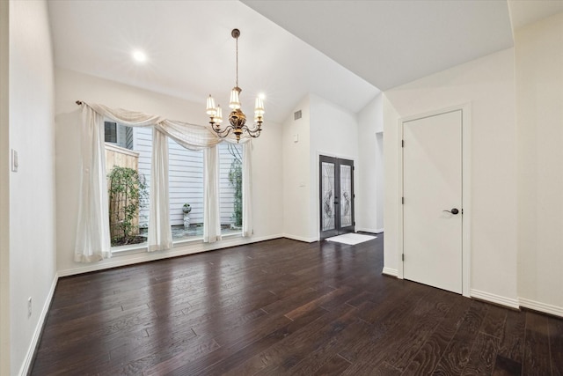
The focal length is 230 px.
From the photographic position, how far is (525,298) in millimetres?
2379

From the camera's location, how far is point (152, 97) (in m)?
4.18

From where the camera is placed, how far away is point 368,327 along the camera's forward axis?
2.07 meters

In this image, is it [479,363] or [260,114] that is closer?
[479,363]

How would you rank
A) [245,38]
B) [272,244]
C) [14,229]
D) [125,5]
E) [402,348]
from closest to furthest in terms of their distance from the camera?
[14,229] < [402,348] < [125,5] < [245,38] < [272,244]

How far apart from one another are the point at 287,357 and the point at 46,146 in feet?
10.8

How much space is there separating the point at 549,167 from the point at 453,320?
177 cm

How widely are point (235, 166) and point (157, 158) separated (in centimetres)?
184

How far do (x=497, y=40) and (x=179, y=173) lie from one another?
5.45 meters

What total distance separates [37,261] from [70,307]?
0.75 meters

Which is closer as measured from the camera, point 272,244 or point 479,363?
point 479,363

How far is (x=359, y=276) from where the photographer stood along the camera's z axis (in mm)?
3311

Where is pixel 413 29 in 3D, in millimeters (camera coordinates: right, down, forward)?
(1161, -1398, 2057)

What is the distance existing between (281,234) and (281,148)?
2280 mm

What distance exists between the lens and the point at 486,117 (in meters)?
2.52

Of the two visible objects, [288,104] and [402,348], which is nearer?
[402,348]

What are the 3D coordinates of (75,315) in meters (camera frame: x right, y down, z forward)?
(-2.05, 1.27, 2.32)

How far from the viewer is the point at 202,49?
3.81m

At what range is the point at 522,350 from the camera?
5.74ft

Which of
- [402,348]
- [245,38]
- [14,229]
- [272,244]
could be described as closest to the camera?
[14,229]

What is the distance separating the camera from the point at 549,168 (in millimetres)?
2293

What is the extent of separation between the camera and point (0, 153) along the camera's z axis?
129 cm

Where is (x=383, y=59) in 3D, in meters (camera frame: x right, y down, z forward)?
(1.11, -1.40, 2.54)
